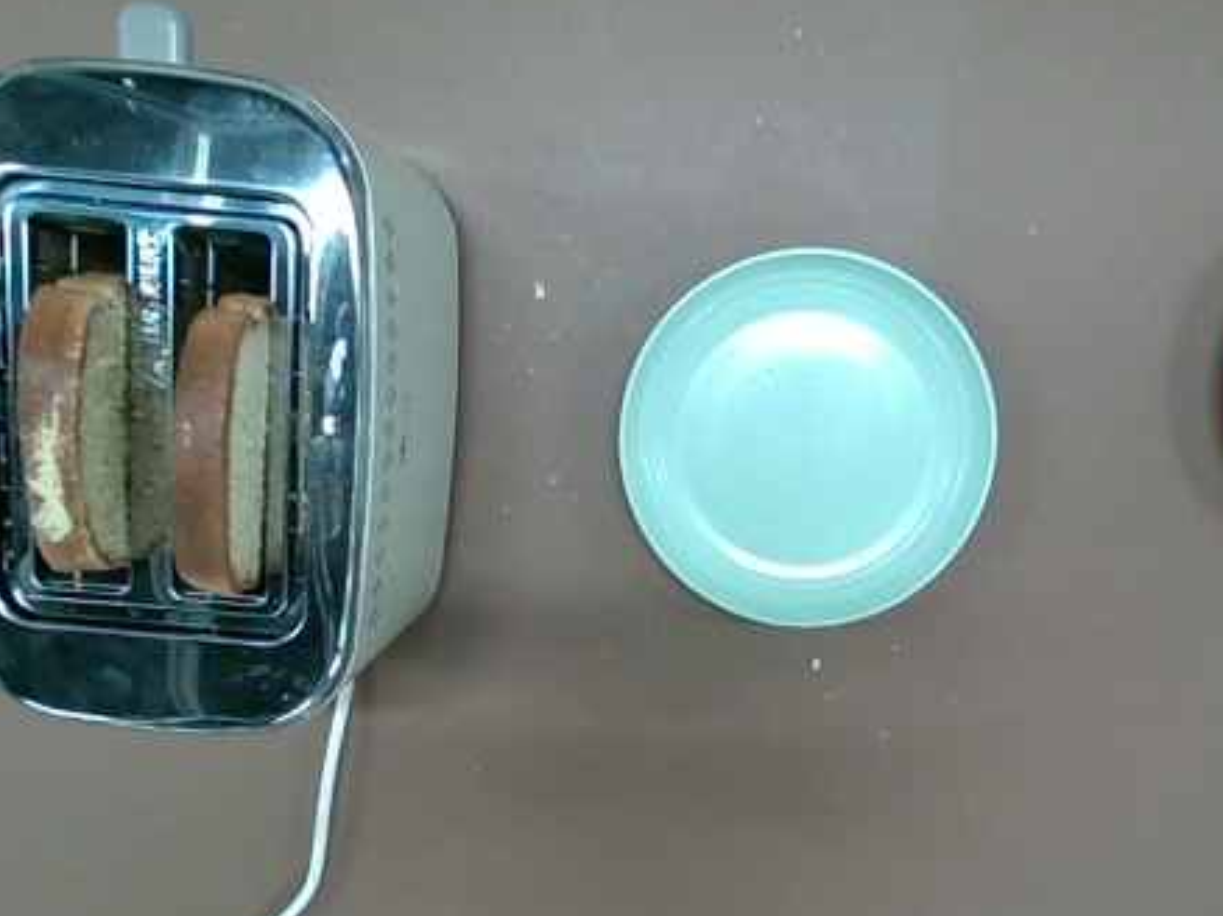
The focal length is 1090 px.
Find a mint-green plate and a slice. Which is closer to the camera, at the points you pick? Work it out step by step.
Mint-green plate: pixel (808, 423), depth ≈ 58.1 cm
Slice: pixel (230, 364), depth ≈ 36.0 cm
Comparison: 36.0 < 58.1
Answer: slice
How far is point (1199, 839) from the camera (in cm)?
64.0
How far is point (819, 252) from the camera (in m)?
0.549
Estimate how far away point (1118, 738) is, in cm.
62.7
